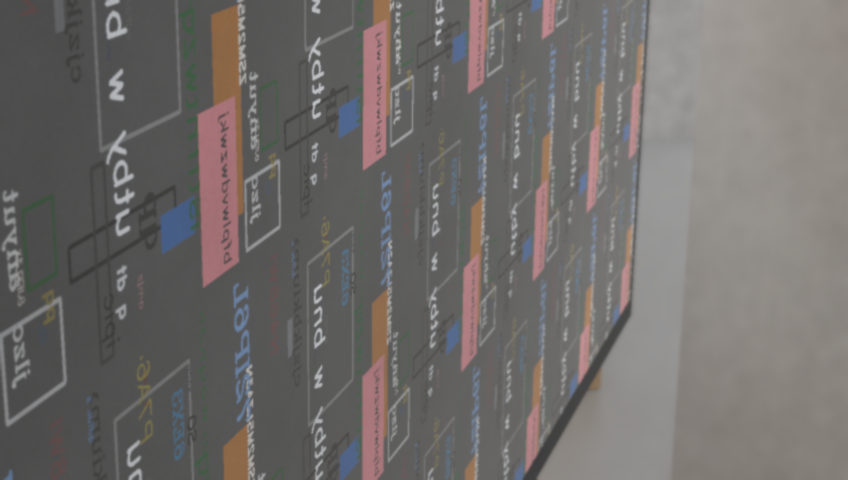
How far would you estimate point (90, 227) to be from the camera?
0.774 ft

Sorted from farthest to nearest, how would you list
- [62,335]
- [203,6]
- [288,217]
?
1. [288,217]
2. [203,6]
3. [62,335]

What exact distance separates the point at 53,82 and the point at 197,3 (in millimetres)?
46

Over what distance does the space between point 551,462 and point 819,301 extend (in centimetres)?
168.2

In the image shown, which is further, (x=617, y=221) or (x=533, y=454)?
(x=617, y=221)

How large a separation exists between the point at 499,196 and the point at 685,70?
429.8cm

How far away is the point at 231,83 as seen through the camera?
0.278m

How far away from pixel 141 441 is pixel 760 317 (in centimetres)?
88.2

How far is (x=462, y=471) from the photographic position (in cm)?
46.0

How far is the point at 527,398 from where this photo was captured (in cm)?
53.1

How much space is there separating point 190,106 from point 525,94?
0.754 feet

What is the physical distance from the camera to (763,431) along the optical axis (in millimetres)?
1102

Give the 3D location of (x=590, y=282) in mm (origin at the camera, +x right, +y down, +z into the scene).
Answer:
(65, 16, 614)

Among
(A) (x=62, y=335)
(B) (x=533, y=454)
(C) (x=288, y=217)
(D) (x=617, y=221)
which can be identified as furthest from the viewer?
(D) (x=617, y=221)

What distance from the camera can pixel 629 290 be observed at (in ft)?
2.305

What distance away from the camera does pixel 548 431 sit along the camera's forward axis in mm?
570

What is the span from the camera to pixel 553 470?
2627 mm

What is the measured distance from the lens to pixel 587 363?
62.7 cm

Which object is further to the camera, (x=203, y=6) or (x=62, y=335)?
(x=203, y=6)

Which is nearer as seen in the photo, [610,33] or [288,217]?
[288,217]

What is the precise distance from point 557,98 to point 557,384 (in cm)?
11.2

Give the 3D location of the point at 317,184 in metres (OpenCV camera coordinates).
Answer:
(-0.022, -0.011, 0.323)

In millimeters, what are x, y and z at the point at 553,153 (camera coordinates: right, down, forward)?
(43, -29, 527)
